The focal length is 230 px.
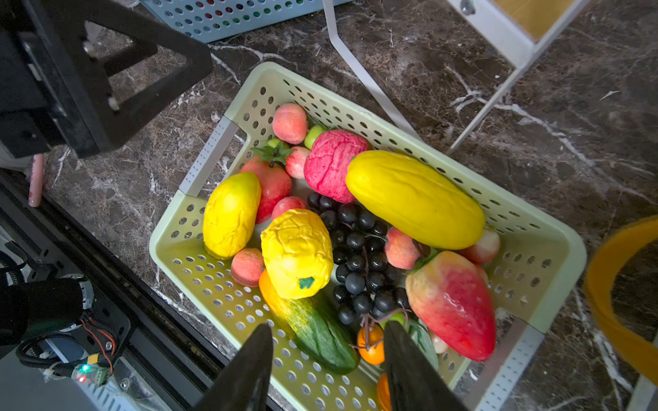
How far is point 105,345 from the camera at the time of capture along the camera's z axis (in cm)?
29.5

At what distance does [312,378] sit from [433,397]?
0.595 feet

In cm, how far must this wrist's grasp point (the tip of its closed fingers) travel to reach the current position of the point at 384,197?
10.3

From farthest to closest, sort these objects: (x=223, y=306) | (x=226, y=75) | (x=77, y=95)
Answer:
(x=226, y=75), (x=223, y=306), (x=77, y=95)

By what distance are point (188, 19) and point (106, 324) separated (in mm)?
391

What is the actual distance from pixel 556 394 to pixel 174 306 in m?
0.418

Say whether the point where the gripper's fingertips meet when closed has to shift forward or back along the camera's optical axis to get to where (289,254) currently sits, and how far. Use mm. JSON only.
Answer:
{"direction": "forward", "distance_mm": 87}

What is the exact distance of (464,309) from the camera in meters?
0.161

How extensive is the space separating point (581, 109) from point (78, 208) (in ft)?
2.165

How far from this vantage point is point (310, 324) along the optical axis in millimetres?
212

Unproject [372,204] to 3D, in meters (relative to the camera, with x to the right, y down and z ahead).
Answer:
(0.034, 0.000, 0.180)

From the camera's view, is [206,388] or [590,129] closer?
[590,129]

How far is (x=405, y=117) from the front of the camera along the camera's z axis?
0.268 meters

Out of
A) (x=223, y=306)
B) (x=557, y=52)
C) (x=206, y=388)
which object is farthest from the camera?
(x=206, y=388)

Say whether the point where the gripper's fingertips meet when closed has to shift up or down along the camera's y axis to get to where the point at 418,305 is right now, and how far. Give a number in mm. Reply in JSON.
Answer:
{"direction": "down", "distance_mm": 25}

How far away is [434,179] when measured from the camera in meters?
0.176

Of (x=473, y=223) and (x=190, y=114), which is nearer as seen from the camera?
(x=473, y=223)

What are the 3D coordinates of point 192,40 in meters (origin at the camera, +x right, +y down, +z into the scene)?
(-0.081, -0.090, 0.136)

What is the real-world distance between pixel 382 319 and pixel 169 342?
0.276m

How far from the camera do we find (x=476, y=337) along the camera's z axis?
162 mm

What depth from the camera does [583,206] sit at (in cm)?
22.2

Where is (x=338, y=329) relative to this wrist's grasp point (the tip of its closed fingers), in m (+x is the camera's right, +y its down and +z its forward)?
(0.010, 0.059, 0.120)

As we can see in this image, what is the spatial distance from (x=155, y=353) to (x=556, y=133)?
0.520 meters

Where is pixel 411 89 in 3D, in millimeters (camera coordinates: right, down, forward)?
(97, -126, 271)

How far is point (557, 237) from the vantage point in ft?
0.517

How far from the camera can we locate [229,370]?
6.8 centimetres

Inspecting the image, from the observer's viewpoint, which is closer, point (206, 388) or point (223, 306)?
point (223, 306)
